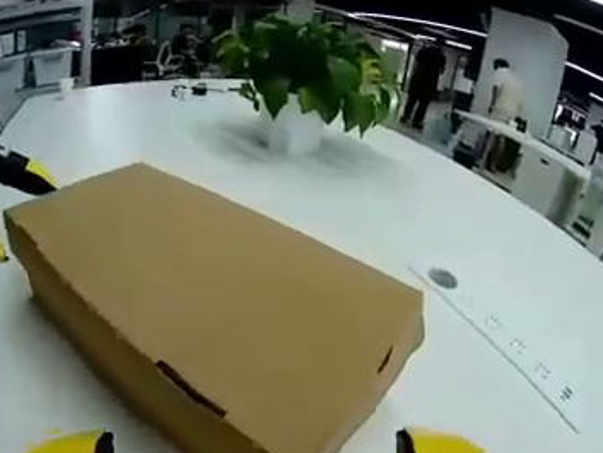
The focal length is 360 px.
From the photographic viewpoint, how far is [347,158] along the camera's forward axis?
2.564 feet

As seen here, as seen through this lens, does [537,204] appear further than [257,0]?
No

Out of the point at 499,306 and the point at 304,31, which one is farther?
the point at 304,31

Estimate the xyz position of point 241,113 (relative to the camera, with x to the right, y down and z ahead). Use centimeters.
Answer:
(-17.0, -34.2, 103.8)

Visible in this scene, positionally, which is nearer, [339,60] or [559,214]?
[339,60]

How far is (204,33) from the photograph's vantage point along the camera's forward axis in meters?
5.445

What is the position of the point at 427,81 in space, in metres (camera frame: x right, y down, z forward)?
(2.069, -2.375, 5.253)

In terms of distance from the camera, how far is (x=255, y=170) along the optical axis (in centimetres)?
62.9

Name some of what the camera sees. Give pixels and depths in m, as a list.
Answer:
- box [219,318]: 0.176 m

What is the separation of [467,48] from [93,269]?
6.448 m

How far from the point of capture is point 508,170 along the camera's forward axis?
12.744 feet

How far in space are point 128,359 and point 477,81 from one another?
19.730 feet

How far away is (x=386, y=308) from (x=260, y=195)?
1.178 ft

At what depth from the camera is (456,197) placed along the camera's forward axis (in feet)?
2.331

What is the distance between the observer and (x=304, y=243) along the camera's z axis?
0.839ft

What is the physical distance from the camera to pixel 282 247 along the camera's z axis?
0.811 feet

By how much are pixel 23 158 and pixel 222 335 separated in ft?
0.913

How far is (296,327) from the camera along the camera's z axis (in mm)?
182
